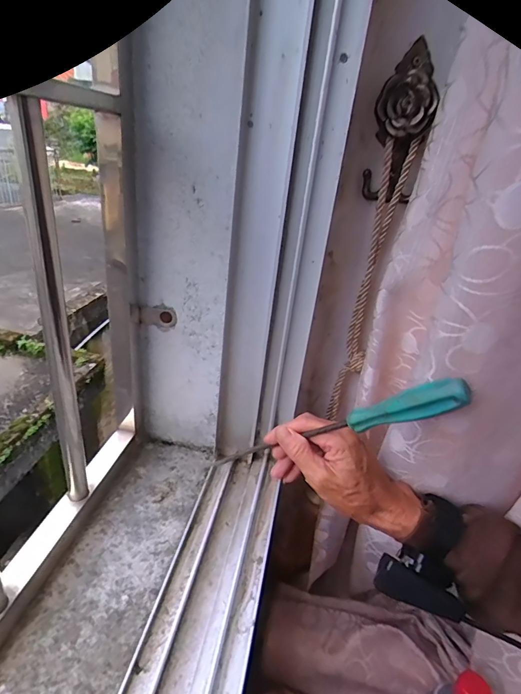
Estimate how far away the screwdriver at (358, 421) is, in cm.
37.1
